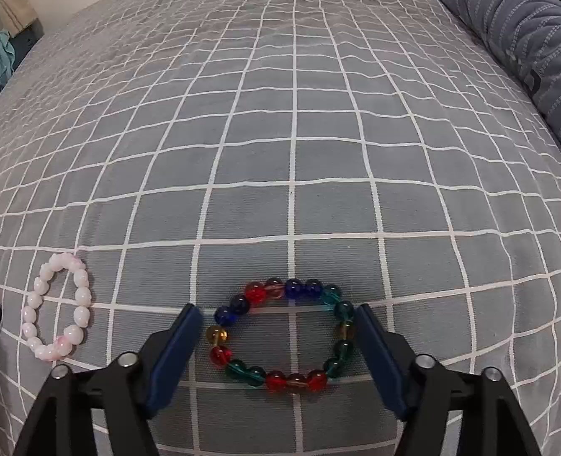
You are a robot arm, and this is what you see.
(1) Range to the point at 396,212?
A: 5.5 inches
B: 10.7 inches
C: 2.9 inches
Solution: A
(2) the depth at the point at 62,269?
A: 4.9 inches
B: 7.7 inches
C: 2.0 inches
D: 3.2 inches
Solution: A
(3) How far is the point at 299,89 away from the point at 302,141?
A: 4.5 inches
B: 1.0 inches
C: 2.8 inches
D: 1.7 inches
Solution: C
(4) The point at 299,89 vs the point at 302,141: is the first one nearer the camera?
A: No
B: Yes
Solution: A
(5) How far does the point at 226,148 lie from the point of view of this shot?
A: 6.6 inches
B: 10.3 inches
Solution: A
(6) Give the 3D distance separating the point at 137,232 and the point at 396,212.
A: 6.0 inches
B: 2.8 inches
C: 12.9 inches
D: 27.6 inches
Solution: A
